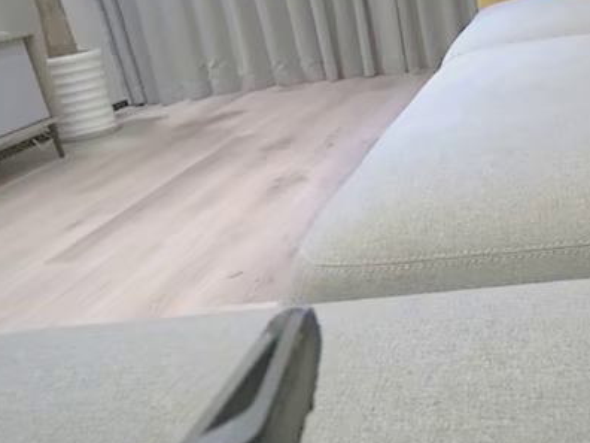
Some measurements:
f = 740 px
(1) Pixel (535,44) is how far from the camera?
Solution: 139 centimetres
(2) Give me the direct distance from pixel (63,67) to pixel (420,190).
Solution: 290 centimetres
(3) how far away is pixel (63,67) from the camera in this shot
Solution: 334 centimetres
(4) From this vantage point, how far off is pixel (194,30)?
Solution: 400 centimetres
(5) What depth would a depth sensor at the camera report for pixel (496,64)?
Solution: 124 centimetres
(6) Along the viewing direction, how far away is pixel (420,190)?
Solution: 70 centimetres
